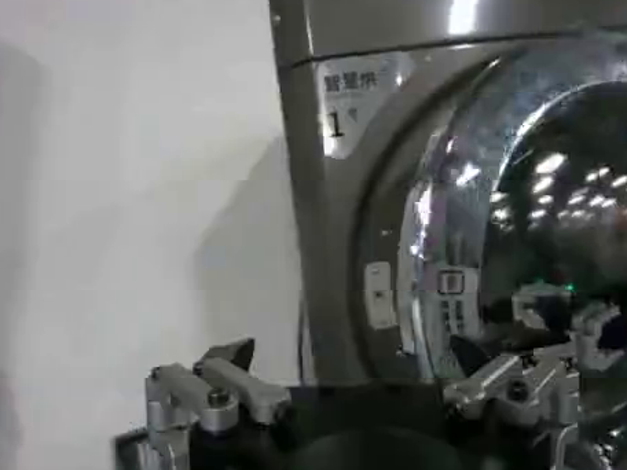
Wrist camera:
the dryer at <514, 17> depth	1.9ft.
depth reading for the spot at pixel <228, 261>	4.1ft.
the spot at pixel <591, 21> → the dryer at <514, 17> length	0.4ft.
